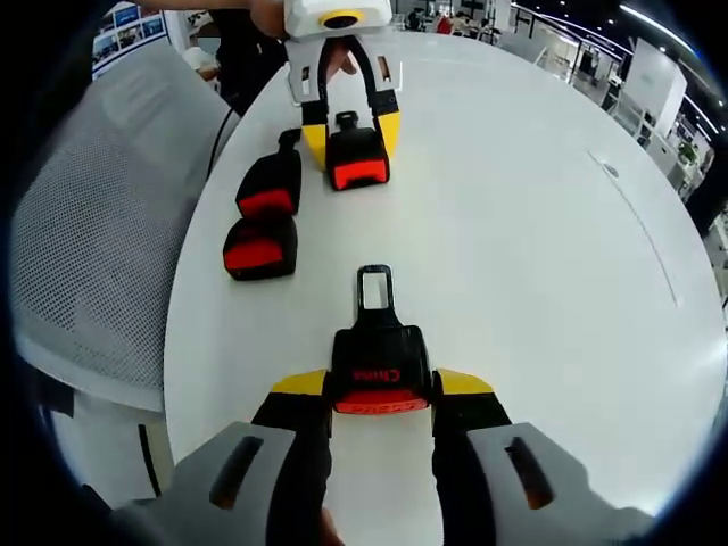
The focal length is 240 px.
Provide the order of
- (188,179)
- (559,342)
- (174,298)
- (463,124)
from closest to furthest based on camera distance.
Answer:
(559,342), (174,298), (188,179), (463,124)

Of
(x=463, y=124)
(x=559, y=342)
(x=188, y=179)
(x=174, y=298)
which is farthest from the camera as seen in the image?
(x=463, y=124)

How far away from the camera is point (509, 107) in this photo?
297 mm

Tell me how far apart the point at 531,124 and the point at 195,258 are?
495mm

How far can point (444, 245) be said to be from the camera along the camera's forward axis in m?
0.173

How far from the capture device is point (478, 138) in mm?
246

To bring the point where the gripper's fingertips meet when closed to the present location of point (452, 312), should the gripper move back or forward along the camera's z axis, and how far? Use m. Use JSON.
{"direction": "forward", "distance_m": 0.024}

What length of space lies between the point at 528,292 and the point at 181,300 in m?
0.280

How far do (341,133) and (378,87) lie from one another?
58 millimetres

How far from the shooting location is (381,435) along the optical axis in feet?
0.376

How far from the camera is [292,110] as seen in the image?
30.7 cm

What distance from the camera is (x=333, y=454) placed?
10.9 cm

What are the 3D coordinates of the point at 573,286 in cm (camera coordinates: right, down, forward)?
(17.4, 1.2, 15.3)

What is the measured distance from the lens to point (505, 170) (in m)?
0.218

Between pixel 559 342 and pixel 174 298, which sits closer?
pixel 559 342

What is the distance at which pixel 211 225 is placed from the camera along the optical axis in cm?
19.6

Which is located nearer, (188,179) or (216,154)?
(188,179)

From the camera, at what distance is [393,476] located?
0.337 feet

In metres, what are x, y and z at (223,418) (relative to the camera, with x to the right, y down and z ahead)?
(-0.098, 0.097, 0.116)

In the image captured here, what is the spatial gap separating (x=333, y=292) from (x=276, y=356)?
0.057 m

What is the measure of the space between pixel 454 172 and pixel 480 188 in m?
0.031

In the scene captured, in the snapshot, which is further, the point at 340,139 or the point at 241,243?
the point at 340,139

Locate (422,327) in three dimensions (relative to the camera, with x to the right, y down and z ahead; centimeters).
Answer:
(3.2, 3.4, 14.6)

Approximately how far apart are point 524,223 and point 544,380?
13.5 centimetres

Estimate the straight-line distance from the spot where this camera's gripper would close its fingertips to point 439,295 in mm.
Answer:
69

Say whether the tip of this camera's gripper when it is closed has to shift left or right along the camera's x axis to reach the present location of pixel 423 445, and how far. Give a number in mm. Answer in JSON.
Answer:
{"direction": "right", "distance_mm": 26}

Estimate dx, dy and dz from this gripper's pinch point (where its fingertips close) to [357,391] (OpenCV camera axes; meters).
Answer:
(-0.011, -0.004, -0.018)
